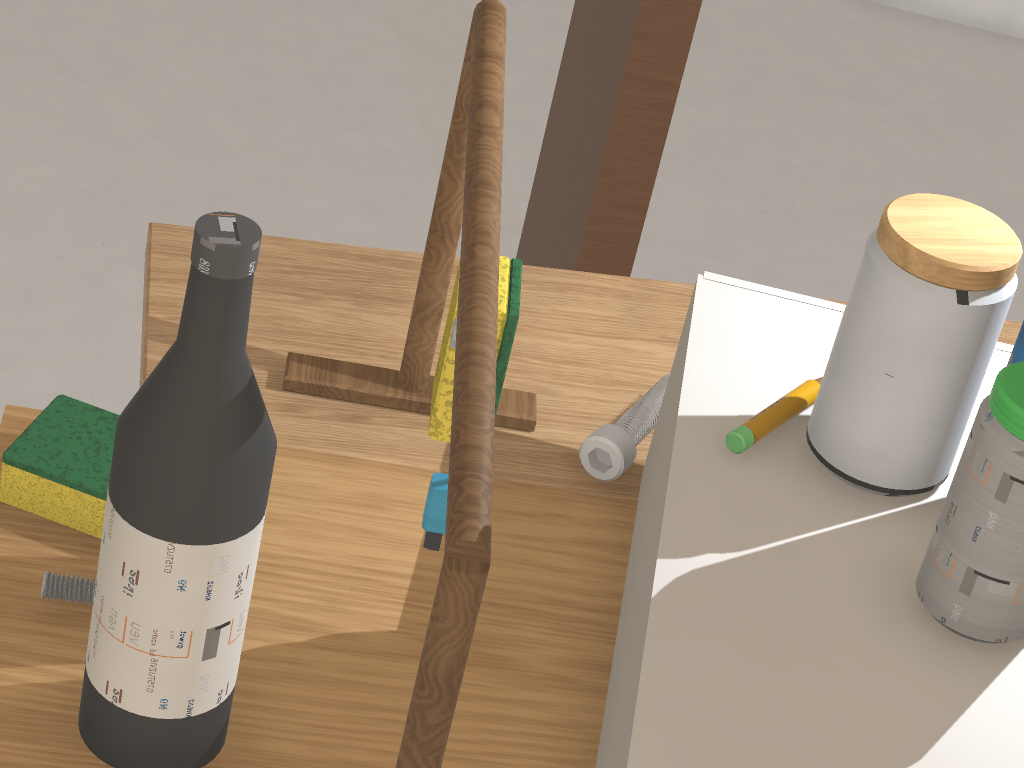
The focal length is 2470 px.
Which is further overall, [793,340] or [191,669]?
[793,340]

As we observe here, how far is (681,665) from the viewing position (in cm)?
116.1

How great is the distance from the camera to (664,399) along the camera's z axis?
1.496 m

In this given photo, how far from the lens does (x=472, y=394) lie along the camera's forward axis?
107.4 centimetres

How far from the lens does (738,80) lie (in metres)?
4.005

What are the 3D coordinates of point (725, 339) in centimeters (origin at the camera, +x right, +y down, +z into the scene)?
(12.1, -2.5, 140.8)

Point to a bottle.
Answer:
[182,526]

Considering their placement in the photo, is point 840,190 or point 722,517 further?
point 840,190

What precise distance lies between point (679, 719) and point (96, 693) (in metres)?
0.299

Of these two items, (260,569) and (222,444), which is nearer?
(222,444)

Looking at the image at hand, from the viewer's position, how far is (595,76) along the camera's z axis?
9.293ft

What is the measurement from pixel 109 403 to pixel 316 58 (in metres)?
0.998

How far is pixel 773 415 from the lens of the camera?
1.330 m

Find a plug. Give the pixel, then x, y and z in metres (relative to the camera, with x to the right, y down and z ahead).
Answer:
(435, 511), at (-0.034, 0.057, 1.097)

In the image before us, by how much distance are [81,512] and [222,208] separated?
6.622 ft

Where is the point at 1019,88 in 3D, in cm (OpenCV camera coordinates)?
(86.0, -50.1, 419.1)

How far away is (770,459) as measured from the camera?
1317 millimetres

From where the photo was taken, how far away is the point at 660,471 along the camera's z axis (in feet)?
4.480

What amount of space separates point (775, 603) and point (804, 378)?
0.691 feet
